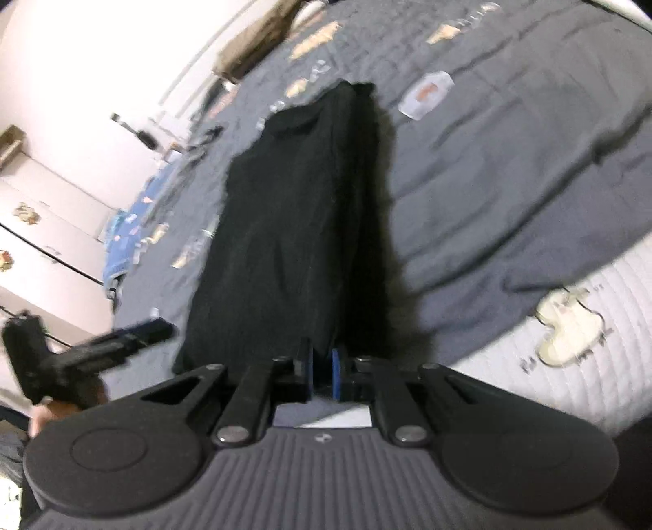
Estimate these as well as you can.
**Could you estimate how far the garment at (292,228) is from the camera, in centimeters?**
Somewhere near 23.6 centimeters.

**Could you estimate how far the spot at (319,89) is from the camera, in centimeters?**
Somewhere near 47.3 centimeters.

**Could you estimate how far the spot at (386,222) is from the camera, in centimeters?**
Somewhere near 22.8 centimeters.

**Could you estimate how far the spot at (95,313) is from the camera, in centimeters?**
Somewhere near 163.2 centimeters.

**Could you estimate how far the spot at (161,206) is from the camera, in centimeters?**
Somewhere near 84.6 centimeters.

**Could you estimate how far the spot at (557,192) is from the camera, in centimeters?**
Somewhere near 14.6 centimeters.

